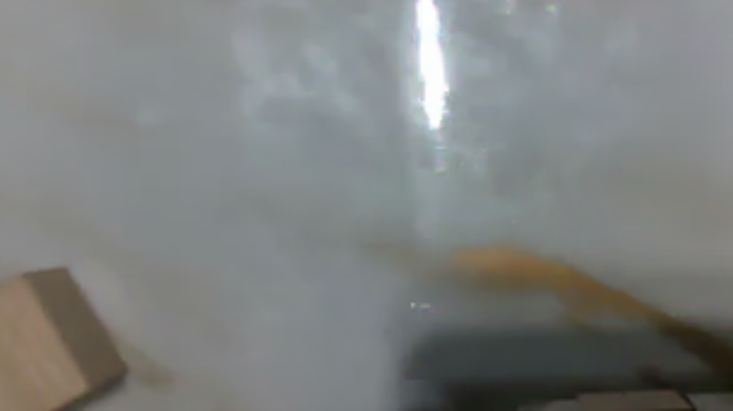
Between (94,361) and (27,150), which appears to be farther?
(27,150)

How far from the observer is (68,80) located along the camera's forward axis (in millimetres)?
284

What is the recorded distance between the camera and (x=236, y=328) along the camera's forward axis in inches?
11.03

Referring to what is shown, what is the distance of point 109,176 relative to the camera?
0.283 meters

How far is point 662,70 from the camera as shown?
273mm

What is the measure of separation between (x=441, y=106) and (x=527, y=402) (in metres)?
0.078

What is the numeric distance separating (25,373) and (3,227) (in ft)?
0.168

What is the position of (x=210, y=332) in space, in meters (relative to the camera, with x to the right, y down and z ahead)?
(-0.039, 0.032, 0.281)

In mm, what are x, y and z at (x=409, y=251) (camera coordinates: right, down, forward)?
(11, 12, 277)

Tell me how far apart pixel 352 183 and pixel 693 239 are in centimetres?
8.8

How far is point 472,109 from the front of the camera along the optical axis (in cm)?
27.6

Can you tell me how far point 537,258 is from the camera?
275mm

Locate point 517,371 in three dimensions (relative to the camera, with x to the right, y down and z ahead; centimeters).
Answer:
(3.8, 4.2, 27.5)

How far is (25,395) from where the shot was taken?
0.814ft

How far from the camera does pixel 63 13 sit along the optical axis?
0.284m

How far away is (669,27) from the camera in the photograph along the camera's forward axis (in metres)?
0.273

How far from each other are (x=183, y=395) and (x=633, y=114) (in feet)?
0.442

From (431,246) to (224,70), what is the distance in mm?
69

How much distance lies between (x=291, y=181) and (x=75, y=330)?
6.3cm
